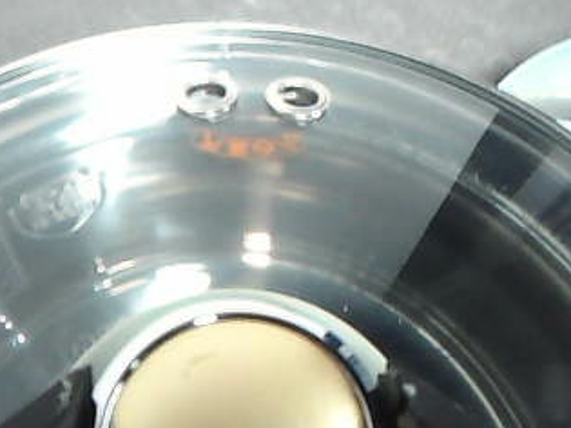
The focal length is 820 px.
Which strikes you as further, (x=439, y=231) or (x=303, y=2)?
(x=303, y=2)

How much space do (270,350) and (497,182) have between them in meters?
0.118

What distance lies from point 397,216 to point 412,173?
0.044ft

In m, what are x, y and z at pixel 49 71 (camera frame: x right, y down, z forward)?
(-0.063, -0.038, 0.216)

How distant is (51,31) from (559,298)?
0.917 feet

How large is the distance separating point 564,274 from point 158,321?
0.126 metres

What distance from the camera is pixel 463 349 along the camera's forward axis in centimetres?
23.2

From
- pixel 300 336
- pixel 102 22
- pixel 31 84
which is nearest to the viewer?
pixel 300 336

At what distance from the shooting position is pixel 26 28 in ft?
1.298

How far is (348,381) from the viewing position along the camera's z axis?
12.1 centimetres

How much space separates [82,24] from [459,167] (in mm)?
241

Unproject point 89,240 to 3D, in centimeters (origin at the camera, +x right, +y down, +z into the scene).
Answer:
(-5.6, 0.8, 23.2)

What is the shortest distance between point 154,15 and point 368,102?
21.0cm

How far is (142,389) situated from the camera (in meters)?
0.119

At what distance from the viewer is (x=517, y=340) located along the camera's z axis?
22.3 cm

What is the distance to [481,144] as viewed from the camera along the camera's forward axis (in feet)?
0.730

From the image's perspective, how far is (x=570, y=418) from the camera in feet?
0.699

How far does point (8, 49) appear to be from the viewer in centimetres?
38.9

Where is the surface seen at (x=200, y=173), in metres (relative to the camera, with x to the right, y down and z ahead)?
(-0.024, -0.011, 0.229)

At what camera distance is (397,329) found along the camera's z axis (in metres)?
0.239

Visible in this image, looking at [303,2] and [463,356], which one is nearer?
[463,356]

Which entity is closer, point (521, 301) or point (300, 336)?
point (300, 336)

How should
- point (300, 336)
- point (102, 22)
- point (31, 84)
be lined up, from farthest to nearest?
1. point (102, 22)
2. point (31, 84)
3. point (300, 336)
